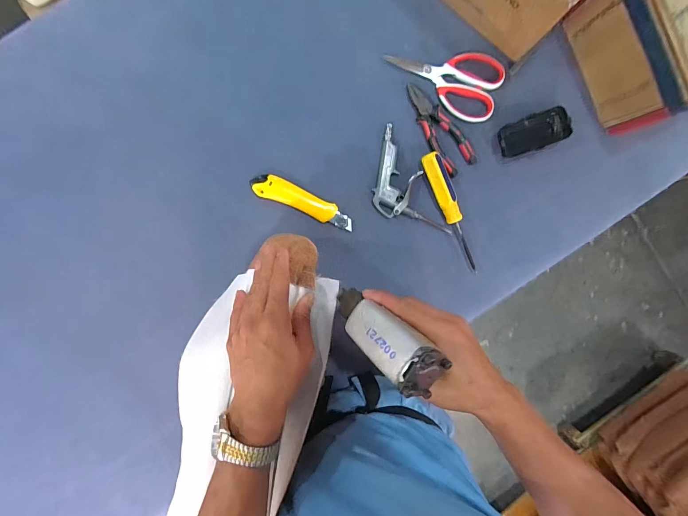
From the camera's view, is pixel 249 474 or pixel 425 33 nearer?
pixel 249 474

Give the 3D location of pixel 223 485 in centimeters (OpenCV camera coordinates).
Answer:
(-10.3, 19.4, 28.0)

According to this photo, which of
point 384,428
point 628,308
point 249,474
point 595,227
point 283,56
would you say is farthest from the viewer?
point 628,308

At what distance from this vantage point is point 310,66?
49.9 centimetres

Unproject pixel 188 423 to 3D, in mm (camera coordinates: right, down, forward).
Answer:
(-191, 203, 404)

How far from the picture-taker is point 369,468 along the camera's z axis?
1.066ft

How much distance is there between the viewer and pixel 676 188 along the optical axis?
4.021 ft

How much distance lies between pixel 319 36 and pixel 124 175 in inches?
14.27

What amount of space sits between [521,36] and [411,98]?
16.9 cm

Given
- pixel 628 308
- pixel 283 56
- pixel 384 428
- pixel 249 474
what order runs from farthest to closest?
pixel 628 308, pixel 283 56, pixel 384 428, pixel 249 474

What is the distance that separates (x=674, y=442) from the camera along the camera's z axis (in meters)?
1.005

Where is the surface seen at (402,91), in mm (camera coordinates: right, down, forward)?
(90, -257, 508)

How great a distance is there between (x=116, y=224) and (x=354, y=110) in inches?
15.98

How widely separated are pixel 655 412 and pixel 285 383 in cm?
140.8

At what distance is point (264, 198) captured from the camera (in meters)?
0.507

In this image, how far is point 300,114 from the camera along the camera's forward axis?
1.663ft

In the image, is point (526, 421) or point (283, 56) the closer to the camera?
point (526, 421)

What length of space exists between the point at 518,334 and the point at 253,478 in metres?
1.292

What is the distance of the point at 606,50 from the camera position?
47.6cm

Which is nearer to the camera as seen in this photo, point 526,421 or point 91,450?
point 526,421

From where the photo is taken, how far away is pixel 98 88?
0.487 m

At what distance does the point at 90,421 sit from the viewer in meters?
0.535

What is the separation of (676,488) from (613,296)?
642mm
